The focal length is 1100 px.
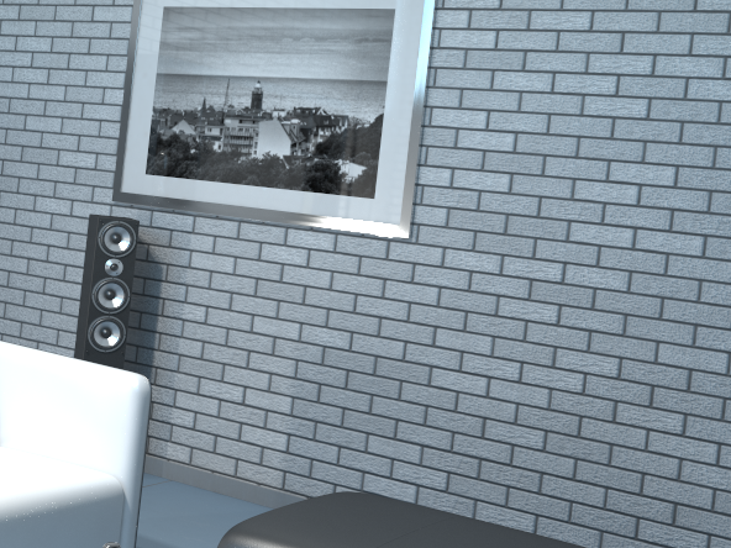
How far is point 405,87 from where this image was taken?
4.01 m

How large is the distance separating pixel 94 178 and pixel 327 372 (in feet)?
4.82

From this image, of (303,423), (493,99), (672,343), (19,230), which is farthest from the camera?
(19,230)

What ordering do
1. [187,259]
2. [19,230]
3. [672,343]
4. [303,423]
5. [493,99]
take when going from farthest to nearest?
1. [19,230]
2. [187,259]
3. [303,423]
4. [493,99]
5. [672,343]

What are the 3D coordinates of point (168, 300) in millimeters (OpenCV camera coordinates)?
(-811, 107, 4644)

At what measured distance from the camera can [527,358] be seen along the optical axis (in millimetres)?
3752

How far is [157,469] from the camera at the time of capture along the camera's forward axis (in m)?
4.65

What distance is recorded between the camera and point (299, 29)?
4.27m

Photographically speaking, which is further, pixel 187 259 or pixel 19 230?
pixel 19 230

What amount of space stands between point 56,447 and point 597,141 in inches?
76.6

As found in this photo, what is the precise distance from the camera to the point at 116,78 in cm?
482

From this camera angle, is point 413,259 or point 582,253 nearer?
point 582,253

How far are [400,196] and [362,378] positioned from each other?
0.69 metres

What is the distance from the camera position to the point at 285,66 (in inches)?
170

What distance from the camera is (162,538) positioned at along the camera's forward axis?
12.7 feet

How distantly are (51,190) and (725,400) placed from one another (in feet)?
10.2

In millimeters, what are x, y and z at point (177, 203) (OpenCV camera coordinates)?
(-772, -295, 4598)

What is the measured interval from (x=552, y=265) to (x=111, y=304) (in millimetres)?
1794

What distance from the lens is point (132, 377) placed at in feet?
10.4

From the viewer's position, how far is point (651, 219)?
351 centimetres

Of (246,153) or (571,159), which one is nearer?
(571,159)

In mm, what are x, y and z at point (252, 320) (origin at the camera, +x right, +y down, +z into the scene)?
(-443, 181, 4404)

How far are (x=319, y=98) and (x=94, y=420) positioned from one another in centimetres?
159
